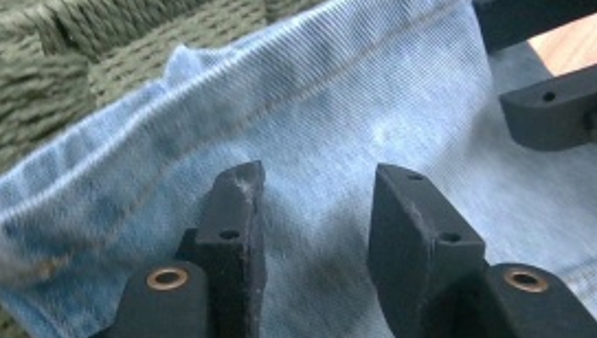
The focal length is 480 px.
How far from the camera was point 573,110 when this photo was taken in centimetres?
12.6

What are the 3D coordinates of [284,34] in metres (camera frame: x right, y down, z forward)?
(-0.003, -0.028, 0.101)

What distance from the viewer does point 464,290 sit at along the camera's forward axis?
7.6cm

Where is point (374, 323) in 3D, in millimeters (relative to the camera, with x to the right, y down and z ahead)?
(19, 40, 122)

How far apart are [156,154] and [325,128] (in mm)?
41

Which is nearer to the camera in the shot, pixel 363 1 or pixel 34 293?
pixel 34 293

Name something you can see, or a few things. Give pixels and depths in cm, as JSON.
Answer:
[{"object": "cloth", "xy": [336, 104], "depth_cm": 11.9}]

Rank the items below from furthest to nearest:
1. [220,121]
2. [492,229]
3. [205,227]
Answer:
[492,229] > [220,121] > [205,227]

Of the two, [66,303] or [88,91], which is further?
[88,91]

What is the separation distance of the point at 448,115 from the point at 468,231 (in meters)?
0.082

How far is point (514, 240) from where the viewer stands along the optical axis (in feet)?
0.549

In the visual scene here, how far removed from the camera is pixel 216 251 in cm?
7.3

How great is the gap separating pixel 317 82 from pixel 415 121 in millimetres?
39

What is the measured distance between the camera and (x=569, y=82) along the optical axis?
12.6 cm

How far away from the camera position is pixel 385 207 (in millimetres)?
96

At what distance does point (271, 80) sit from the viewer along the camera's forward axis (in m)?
0.103

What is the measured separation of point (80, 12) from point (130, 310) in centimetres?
9.9

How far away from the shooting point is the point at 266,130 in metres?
0.109
